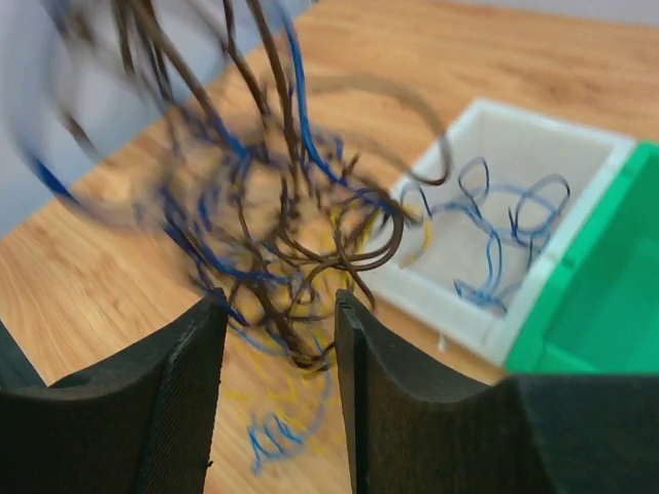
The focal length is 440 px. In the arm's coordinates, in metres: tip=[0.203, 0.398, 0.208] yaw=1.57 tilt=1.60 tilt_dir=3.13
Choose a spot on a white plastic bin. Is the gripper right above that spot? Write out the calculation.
White plastic bin: at (532, 146)
Going straight down, the gripper lands at: (356, 464)
Offset right in the image ~ 0.168 m
Offset up in the image ~ 0.209 m
Image right, in the arm's axes = (cos(yaw), sin(yaw)) = (cos(1.57), sin(1.57)) = (0.001, 1.000)
Image up, in the arm's axes = (-sin(yaw), cos(yaw)) = (-1.000, 0.001)
Move = offset right * image right + offset up * image up = 0.168 * (0.001, 1.000) + 0.209 * (-1.000, 0.001) = (-0.209, 0.168) m
New position = tip + move = (0.203, 0.398) + (-0.209, 0.168) = (-0.006, 0.566) m
Distance to move = sqrt((-0.209)**2 + 0.168**2) = 0.268 m
Lined up (within 0.02 m)? 0.268 >= 0.02, so no
